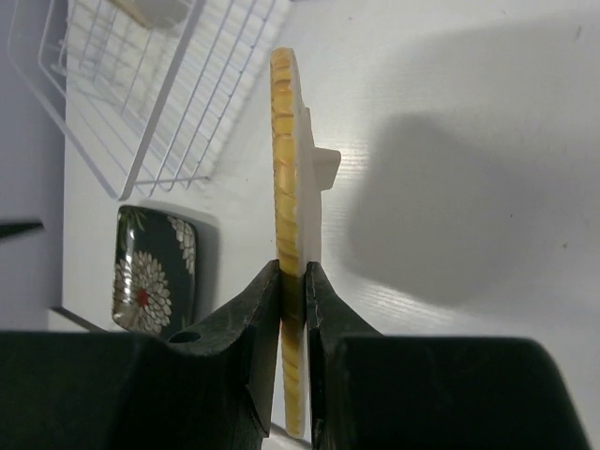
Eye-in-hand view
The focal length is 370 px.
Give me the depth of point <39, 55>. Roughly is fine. approximately 690 mm
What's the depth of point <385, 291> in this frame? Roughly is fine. approximately 343 mm
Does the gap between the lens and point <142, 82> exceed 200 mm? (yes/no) yes
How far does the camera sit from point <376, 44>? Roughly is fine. approximately 339 mm
